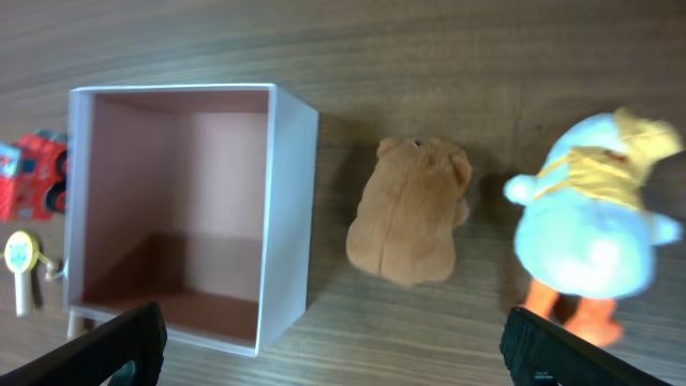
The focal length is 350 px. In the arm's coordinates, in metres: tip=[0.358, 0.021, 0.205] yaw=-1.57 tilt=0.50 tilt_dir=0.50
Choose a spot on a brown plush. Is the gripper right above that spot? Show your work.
Brown plush: at (413, 208)
Spot straight below the gripper: (392, 247)
Offset right in the image ≈ 0.013 m
Offset up in the image ≈ 0.026 m
Image right, in the arm's axes = (cos(yaw), sin(yaw)) = (cos(-1.57), sin(-1.57)) = (0.001, -1.000)
Image up, in the arm's axes = (-sin(yaw), cos(yaw)) = (1.000, 0.001)
Move = offset right × image right + offset up × image up = 0.013 × (0.001, -1.000) + 0.026 × (1.000, 0.001) = (0.026, -0.013) m
Target = tip + move = (0.358, 0.021) + (0.026, -0.013) = (0.384, 0.008) m
Distance to move = √(0.026² + (-0.013)²) = 0.029 m
Lined up (within 0.02 m)? 0.029 ≥ 0.02, so no
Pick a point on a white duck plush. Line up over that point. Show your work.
White duck plush: at (590, 232)
Spot straight below the gripper: (392, 247)
Offset right in the image ≈ 0.113 m
Offset up in the image ≈ 0.014 m
Image right, in the arm's axes = (cos(yaw), sin(yaw)) = (cos(-1.57), sin(-1.57)) = (0.001, -1.000)
Image up, in the arm's axes = (-sin(yaw), cos(yaw)) = (1.000, 0.001)
Move = offset right × image right + offset up × image up = 0.113 × (0.001, -1.000) + 0.014 × (1.000, 0.001) = (0.014, -0.113) m
Target = tip + move = (0.358, 0.021) + (0.014, -0.113) = (0.372, -0.092) m
Distance to move = √(0.014² + (-0.113)²) = 0.114 m
Lined up before moving (within 0.02 m)? 0.114 ≥ 0.02, so no
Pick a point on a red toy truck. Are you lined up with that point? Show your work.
Red toy truck: at (32, 159)
Spot straight below the gripper: (392, 247)
Offset right in the image ≈ -0.377 m
Offset up in the image ≈ 0.067 m
Image right, in the arm's axes = (cos(yaw), sin(yaw)) = (cos(-1.57), sin(-1.57)) = (0.001, -1.000)
Image up, in the arm's axes = (-sin(yaw), cos(yaw)) = (1.000, 0.001)
Move = offset right × image right + offset up × image up = -0.377 × (0.001, -1.000) + 0.067 × (1.000, 0.001) = (0.067, 0.377) m
Target = tip + move = (0.358, 0.021) + (0.067, 0.377) = (0.425, 0.398) m
Distance to move = √(0.067² + 0.377²) = 0.383 m
Lined up (within 0.02 m)? 0.383 ≥ 0.02, so no
